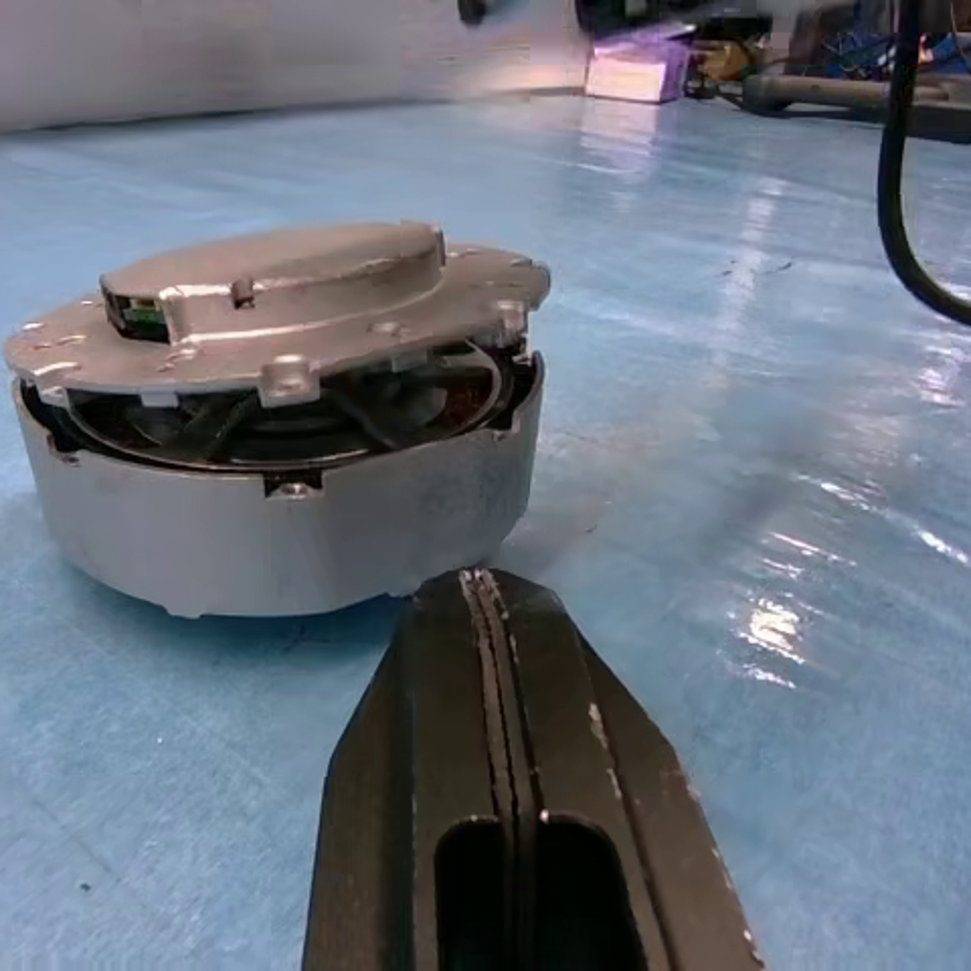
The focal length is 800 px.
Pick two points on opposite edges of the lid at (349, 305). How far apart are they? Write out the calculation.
Real span ≈ 8.0 cm
Edge pixels: (9, 363), (546, 273)
Apparent span = √((546 − 9)² + (363 − 273)²) = 544 px
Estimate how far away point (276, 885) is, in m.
0.092
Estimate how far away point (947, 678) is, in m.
0.127
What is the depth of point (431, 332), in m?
0.105
